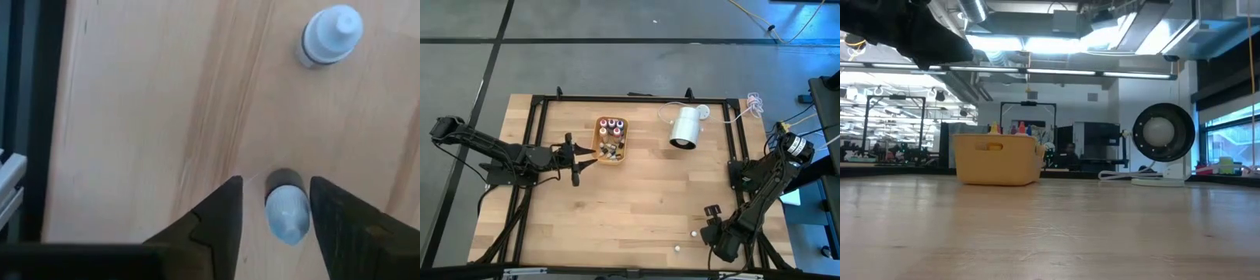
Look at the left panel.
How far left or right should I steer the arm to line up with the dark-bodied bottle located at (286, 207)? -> 0.3 centimeters right.
